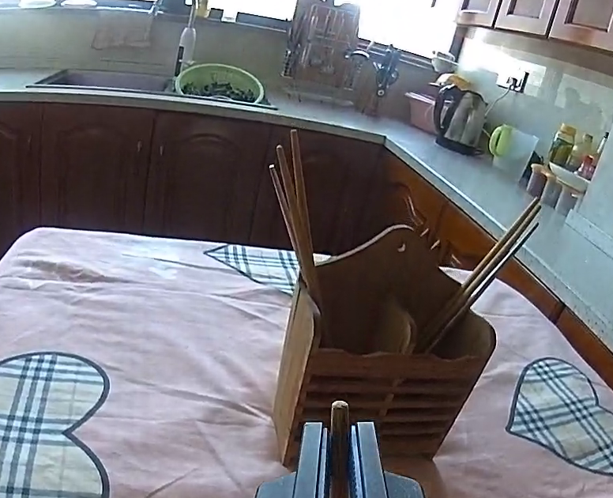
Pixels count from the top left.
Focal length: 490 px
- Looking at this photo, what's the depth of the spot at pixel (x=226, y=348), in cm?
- About 47.8 cm from the camera.
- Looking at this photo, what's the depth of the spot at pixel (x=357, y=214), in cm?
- About 164.0 cm from the camera.
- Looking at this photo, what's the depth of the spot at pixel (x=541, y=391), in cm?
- About 52.2 cm from the camera.
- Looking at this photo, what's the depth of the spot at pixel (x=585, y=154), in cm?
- About 131.0 cm from the camera.
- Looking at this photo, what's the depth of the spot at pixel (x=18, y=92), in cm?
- About 122.6 cm from the camera.
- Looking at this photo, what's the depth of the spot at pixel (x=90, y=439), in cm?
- About 33.4 cm from the camera.
